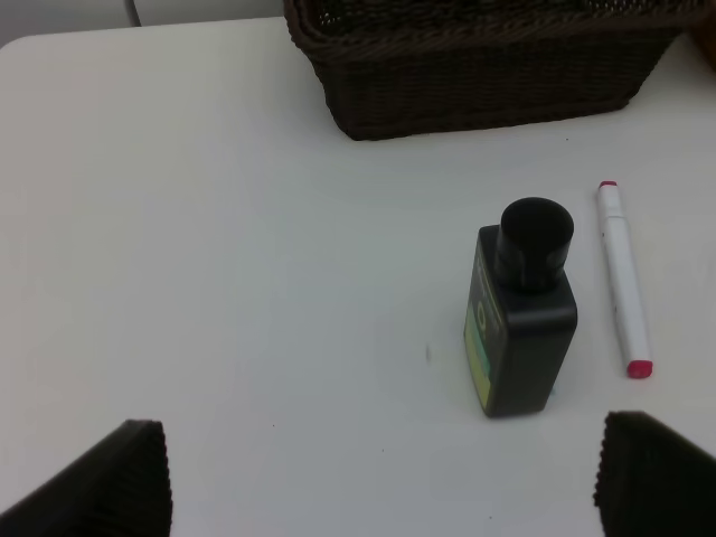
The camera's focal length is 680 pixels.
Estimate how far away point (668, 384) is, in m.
0.417
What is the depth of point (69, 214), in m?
0.525
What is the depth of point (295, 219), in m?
0.510
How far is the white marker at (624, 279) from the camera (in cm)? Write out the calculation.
True size ≈ 1.7 cm
Edge pixels: (610, 282), (636, 277)
Size in pixels = √((636 - 610)² + (282 - 277)²) = 26 px
Distance from the camera = focal length × true size / size in pixels = 680 × 1.7 / 26 = 44.5 cm
